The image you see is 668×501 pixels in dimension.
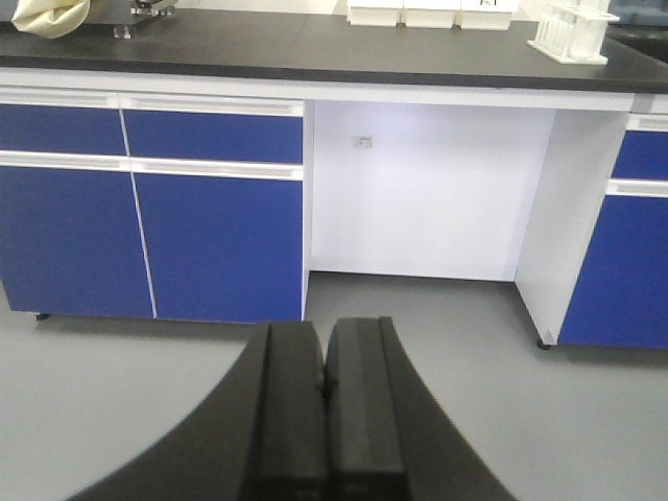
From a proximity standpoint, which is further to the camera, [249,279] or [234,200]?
[249,279]

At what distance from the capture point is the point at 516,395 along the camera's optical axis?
1.24 metres

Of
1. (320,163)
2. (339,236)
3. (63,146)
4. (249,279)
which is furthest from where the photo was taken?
(339,236)

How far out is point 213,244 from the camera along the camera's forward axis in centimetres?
125.2

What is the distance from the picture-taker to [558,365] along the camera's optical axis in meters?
1.33

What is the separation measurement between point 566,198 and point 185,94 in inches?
36.42

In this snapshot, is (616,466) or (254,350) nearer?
(254,350)

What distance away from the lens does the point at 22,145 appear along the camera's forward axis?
115.9cm

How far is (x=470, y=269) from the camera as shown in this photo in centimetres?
162.0

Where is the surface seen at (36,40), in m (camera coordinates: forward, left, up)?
(1.155, 0.637, 0.417)

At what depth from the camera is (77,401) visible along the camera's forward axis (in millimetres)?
1199

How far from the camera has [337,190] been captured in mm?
1514

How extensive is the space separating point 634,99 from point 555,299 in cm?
52.0

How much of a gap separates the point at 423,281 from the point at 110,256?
929 millimetres

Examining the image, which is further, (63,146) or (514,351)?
(514,351)

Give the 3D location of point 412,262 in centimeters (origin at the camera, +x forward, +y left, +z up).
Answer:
(161.9, -28.2, -11.0)

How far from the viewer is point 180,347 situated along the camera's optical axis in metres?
1.35

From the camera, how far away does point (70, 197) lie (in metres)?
1.22

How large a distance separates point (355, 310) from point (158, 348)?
0.55 m

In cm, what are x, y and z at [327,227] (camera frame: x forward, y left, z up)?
(157.9, -1.3, 0.2)

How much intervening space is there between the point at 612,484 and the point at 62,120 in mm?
1367

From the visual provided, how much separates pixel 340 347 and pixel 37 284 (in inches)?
57.51

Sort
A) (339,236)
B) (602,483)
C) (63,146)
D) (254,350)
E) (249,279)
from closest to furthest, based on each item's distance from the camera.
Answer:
(254,350) < (602,483) < (63,146) < (249,279) < (339,236)
